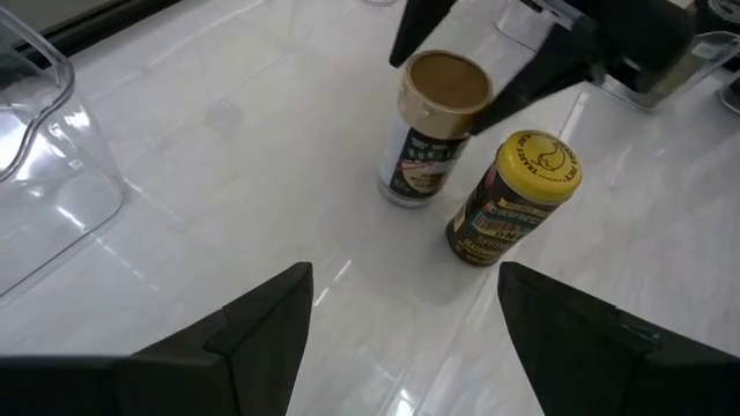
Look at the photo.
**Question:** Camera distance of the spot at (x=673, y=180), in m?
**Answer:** 0.387 m

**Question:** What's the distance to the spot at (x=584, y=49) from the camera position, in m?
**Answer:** 0.182 m

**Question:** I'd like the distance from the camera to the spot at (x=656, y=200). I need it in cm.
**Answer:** 36.8 cm

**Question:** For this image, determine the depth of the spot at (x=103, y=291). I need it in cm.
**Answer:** 24.6 cm

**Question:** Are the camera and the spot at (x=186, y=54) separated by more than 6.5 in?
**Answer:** yes

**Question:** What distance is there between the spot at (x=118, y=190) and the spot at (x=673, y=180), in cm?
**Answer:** 51.9 cm

